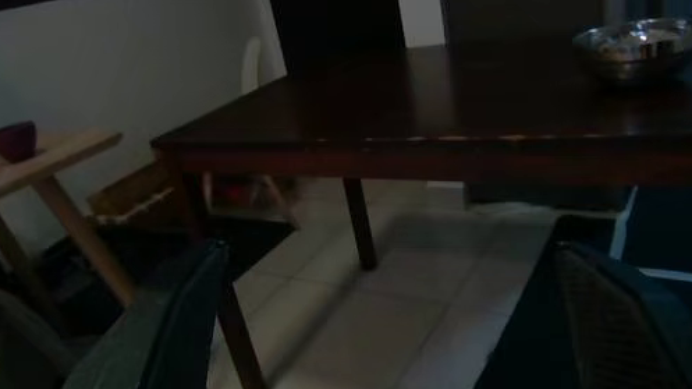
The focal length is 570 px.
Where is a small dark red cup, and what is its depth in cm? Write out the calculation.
Location: (11, 141)
Edge pixels: (8, 125), (20, 161)
Apparent size = √((20 - 8)² + (161 - 125)²) = 38 px
Physical size ≈ 7.1 cm
Depth = focal length × physical size / apparent size = 570 × 7.1 / 38 = 106.5 cm
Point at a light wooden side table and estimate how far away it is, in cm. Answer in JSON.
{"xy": [64, 154], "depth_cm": 101.0}
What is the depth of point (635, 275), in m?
0.09
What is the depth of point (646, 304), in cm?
8.2
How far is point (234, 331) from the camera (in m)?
1.14
